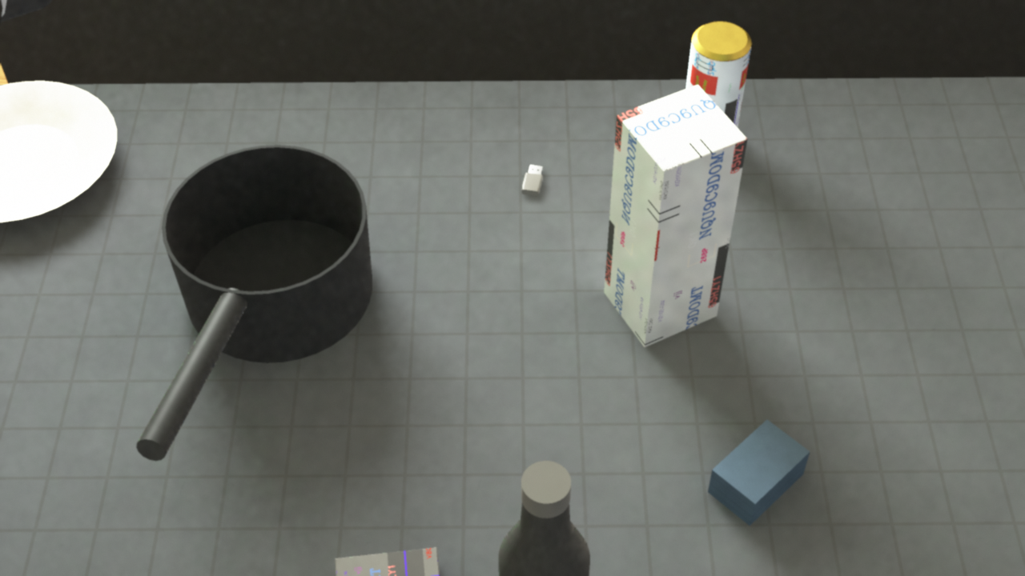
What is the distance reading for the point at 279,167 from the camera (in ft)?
4.02

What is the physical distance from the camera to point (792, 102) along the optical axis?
137.9 centimetres

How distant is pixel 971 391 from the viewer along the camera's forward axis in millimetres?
1152

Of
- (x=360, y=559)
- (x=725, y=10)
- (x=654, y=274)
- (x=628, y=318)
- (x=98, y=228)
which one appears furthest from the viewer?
(x=725, y=10)

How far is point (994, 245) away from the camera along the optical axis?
1256mm

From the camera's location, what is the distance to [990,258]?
49.06 inches

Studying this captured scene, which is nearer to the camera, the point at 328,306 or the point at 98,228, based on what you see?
the point at 328,306

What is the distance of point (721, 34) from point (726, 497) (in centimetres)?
42.5

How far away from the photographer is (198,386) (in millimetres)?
1030

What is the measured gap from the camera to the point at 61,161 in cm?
132.6

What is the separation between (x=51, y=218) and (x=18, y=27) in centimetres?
49.1

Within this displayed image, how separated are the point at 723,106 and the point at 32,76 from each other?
92.5 centimetres

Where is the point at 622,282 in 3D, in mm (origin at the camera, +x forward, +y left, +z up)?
(1173, -94, 4)

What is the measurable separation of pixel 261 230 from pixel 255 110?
0.552 feet

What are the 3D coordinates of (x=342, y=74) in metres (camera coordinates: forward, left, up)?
(1.729, 0.213, 0.268)

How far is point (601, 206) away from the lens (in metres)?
1.29

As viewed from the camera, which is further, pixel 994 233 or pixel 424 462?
pixel 994 233
